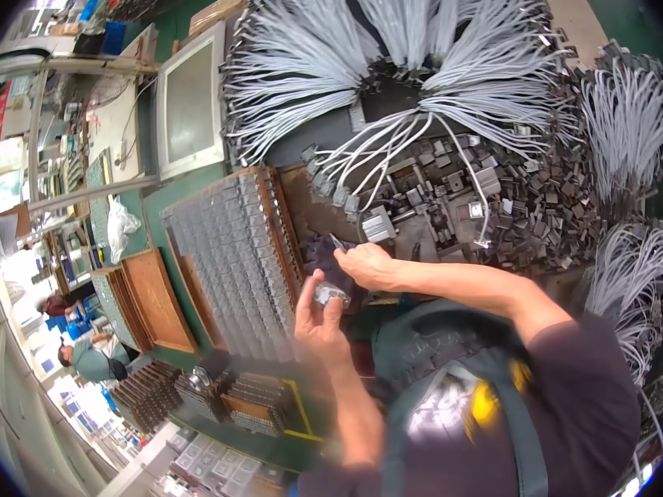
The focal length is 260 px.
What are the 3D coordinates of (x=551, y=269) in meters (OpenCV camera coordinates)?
(0.563, 0.055, 0.473)

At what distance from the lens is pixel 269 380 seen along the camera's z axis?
6.600ft

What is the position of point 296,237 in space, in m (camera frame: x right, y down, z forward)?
(-0.093, -0.030, 0.675)

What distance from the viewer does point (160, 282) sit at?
0.893 metres

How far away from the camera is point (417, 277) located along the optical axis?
382 mm

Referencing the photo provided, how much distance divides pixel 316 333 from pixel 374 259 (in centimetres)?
16.8

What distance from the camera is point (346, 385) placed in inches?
14.11

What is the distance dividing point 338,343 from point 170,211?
1.972 feet

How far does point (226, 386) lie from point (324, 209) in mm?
2109

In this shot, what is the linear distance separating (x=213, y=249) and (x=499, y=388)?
0.636 meters

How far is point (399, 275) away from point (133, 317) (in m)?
1.397

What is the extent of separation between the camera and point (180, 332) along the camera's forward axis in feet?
3.098

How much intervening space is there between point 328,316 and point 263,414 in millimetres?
1953

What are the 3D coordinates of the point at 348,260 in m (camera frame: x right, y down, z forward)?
(0.030, 0.021, 0.464)

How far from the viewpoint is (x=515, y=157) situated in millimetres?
442

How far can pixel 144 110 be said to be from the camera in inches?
31.71

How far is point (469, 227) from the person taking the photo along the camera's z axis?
474mm

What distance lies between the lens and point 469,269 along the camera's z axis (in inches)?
13.61
